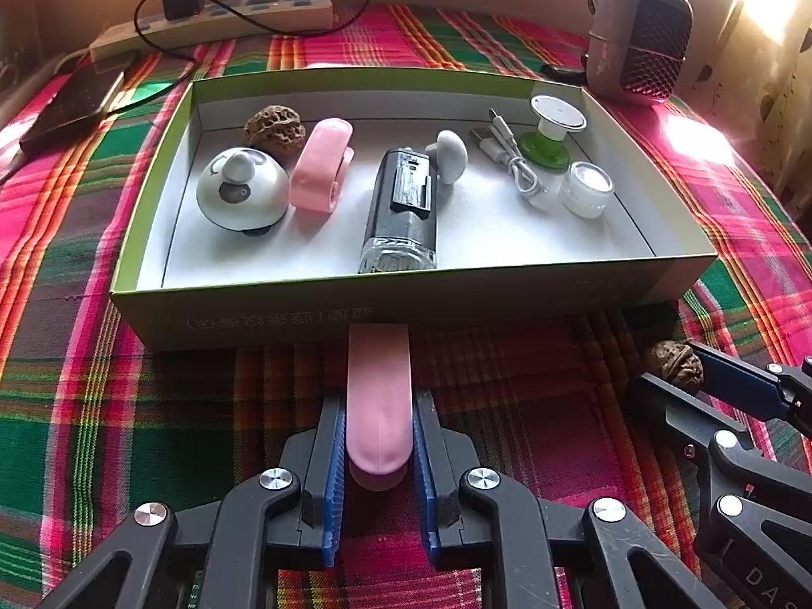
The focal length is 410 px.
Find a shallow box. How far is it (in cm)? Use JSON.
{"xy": [177, 303], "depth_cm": 11.2}
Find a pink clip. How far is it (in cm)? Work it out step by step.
Pixel: (322, 165)
Edge pixels: (299, 156), (344, 172)
Size in pixels = √((344 − 299)² + (172 − 156)²) = 48 px
Actual size ≈ 2.0 cm
Distance = focal length × actual size ÷ size in pixels = 410 × 2.0 ÷ 48 = 17.1 cm
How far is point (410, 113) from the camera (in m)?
0.227
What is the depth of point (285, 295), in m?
0.116
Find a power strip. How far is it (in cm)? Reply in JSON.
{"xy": [307, 11], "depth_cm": 32.4}
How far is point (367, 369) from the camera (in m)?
0.114
